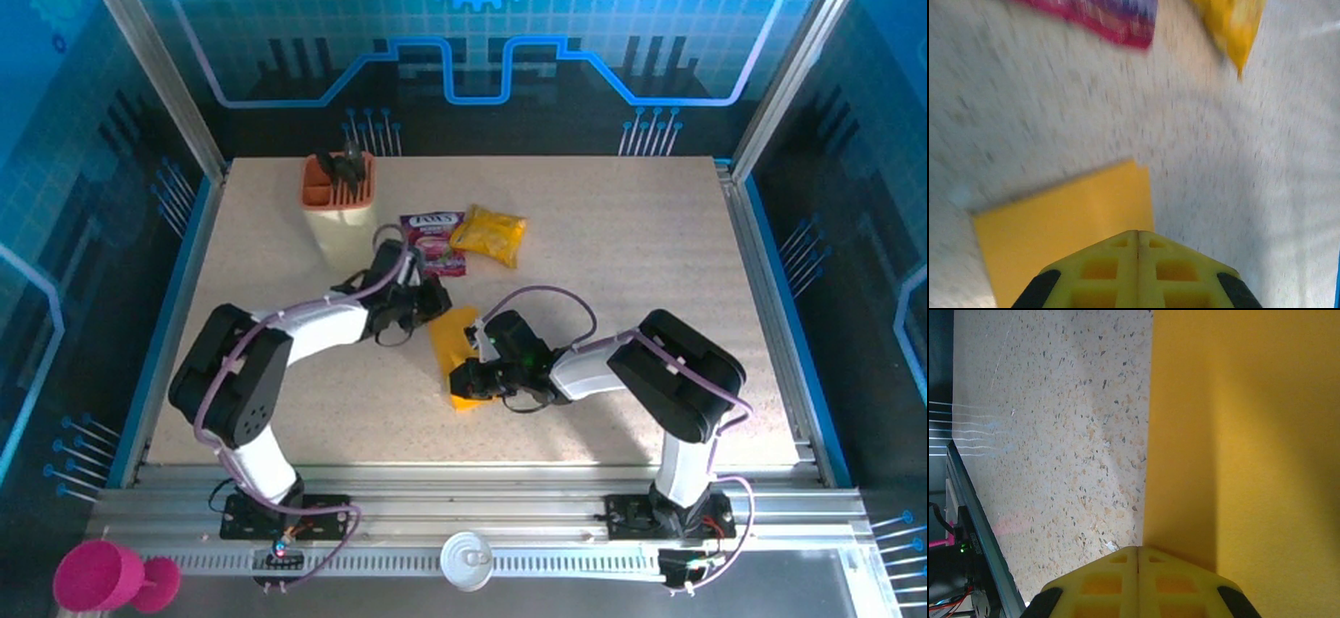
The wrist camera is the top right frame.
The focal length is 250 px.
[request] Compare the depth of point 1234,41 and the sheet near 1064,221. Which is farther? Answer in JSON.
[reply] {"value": "point 1234,41"}
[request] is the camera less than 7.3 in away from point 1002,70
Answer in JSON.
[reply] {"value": true}
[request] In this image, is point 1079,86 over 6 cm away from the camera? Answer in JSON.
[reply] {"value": true}
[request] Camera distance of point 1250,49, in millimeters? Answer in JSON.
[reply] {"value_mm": 185}
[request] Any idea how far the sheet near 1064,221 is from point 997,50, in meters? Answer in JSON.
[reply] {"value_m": 0.090}
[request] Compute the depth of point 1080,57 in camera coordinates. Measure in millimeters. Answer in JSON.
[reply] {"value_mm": 135}
